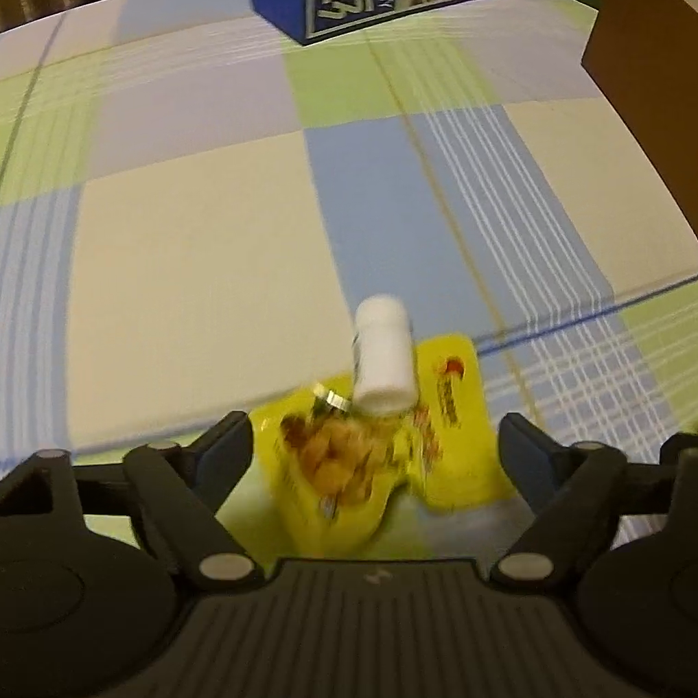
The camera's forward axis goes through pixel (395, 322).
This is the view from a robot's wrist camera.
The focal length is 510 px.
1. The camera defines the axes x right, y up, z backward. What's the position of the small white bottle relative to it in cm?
(0.3, -3.7, -20.2)
